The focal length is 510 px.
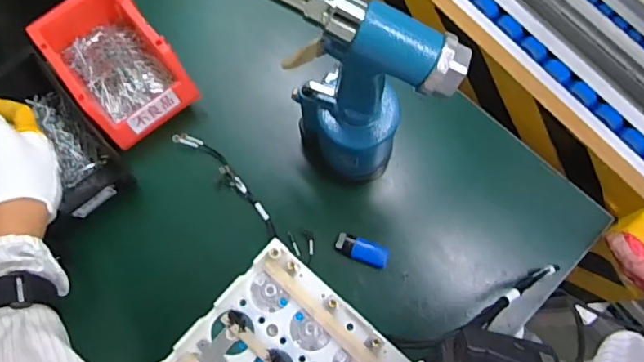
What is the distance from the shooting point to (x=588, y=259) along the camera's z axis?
600 millimetres

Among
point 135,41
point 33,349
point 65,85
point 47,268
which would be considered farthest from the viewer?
point 135,41

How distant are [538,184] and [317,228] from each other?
25.7 centimetres

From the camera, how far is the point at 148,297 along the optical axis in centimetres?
55.2

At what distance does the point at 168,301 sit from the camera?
553 mm

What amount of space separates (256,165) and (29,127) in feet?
0.748

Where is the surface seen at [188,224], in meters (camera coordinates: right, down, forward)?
(-0.150, 0.049, 0.567)

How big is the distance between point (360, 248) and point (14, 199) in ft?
1.056

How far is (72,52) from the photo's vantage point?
57.7 cm

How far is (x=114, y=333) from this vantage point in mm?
540

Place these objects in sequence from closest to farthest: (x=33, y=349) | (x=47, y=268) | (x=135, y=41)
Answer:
(x=33, y=349), (x=47, y=268), (x=135, y=41)

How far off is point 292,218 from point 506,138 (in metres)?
0.264

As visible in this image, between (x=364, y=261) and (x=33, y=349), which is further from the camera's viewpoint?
(x=364, y=261)

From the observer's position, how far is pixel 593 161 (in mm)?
555

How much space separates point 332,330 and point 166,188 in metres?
0.281

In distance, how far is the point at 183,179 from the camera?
0.569 metres

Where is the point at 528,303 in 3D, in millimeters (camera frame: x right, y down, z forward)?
(221, 132, 540)

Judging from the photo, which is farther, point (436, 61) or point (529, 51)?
point (529, 51)

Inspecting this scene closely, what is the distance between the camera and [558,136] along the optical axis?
58.4 cm

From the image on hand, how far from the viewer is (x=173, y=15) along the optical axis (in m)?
0.675

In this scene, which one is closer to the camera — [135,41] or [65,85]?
[65,85]

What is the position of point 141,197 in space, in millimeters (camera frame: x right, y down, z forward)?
(-201, 19, 564)

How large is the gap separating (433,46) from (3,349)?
1.110ft
